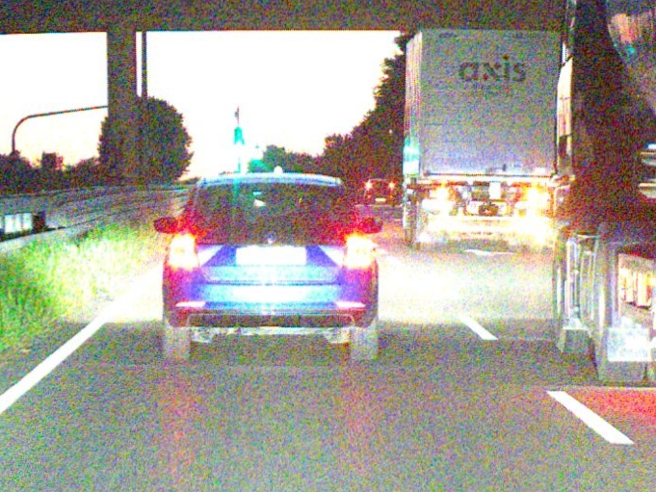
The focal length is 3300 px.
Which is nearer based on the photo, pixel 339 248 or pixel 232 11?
pixel 339 248

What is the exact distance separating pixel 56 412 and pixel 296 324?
504cm

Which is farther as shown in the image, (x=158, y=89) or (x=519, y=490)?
(x=158, y=89)

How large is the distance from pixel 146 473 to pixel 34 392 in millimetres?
5156

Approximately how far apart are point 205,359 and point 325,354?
1.28 metres

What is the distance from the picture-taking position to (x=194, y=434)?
59.0 feet

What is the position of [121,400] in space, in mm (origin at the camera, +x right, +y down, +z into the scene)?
(-1269, 944, 20322)

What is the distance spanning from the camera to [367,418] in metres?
19.3

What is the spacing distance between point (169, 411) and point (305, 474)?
377 centimetres

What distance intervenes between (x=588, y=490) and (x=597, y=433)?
10.4ft

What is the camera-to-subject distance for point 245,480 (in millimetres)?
15538

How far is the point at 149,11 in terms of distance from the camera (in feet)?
245

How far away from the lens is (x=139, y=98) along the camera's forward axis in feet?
246

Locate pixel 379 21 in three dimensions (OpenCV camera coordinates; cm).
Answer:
(122, -529, 7812)

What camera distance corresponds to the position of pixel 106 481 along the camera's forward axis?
15.5 meters

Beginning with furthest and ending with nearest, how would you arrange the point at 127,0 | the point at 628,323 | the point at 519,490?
1. the point at 127,0
2. the point at 628,323
3. the point at 519,490

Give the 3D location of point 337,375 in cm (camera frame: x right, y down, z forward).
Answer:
(7, 90, 2321)

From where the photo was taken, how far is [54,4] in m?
74.7

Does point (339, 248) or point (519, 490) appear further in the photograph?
point (339, 248)

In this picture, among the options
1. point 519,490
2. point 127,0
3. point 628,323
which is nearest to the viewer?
point 519,490

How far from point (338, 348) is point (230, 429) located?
7760 millimetres

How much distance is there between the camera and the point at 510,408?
20.1 metres

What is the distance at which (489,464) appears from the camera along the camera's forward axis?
16.4 m
